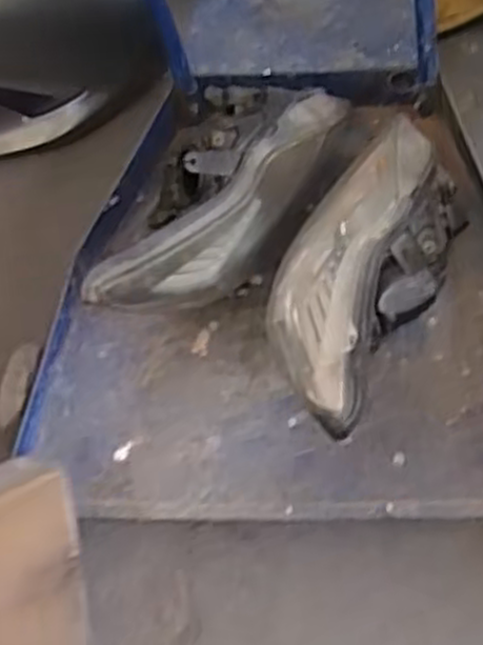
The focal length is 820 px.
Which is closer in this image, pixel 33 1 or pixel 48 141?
pixel 33 1

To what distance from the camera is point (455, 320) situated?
1171 mm

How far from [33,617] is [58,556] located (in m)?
0.06

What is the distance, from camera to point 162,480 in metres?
1.15

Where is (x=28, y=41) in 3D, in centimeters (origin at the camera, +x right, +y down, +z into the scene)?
(-36.8, -49.0, 143.2)

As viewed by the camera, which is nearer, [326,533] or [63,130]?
[326,533]

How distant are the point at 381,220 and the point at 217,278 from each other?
0.24m

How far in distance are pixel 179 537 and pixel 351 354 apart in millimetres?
352

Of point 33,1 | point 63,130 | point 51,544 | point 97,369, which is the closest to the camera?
point 51,544

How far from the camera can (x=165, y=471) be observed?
45.34 inches

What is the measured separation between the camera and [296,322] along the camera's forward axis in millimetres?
1082

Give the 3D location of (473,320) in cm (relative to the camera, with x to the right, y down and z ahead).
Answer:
(33.4, -0.3, 116.8)

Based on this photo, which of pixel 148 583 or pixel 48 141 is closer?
pixel 148 583

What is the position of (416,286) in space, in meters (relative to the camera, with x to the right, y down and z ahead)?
(0.228, -0.047, 1.061)

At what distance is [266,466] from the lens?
1125 millimetres

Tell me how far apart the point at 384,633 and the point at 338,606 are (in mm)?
64

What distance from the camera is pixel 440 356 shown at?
3.776 ft

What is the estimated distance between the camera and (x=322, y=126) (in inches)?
48.81

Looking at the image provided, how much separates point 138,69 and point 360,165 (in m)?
0.55

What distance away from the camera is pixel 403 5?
1.36 meters

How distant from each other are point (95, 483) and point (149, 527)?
95 mm

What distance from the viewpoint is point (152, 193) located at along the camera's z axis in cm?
134.5

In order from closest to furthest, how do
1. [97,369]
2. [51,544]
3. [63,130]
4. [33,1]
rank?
[51,544] → [97,369] → [33,1] → [63,130]
